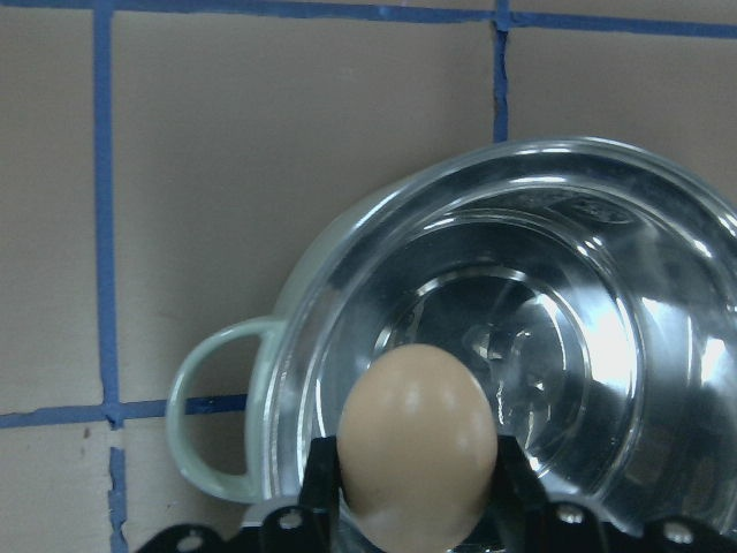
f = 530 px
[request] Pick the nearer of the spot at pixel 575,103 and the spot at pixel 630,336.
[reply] The closer one is the spot at pixel 630,336.
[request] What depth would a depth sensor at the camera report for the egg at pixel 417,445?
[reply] Somewhere near 5.2 in.
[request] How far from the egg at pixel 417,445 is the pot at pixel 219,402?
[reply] Estimated: 8.6 in.
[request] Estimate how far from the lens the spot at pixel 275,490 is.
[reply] Looks like 7.9 in.
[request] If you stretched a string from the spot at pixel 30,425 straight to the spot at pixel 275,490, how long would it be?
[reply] ~7.5 in
